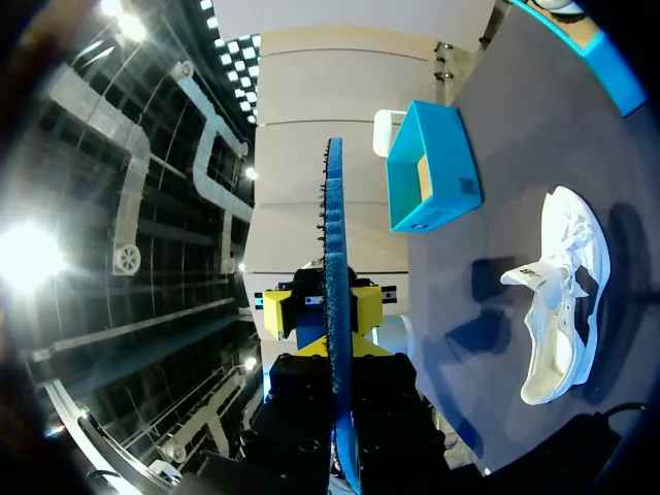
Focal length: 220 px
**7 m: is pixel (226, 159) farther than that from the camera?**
nope

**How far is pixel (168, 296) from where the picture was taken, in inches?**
about 121.7 in

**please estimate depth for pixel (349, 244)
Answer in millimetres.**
about 1820 mm

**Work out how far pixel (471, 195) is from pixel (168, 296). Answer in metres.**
about 4.612 m

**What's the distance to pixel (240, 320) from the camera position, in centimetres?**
about 532.4 cm

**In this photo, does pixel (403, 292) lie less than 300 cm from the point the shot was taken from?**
yep

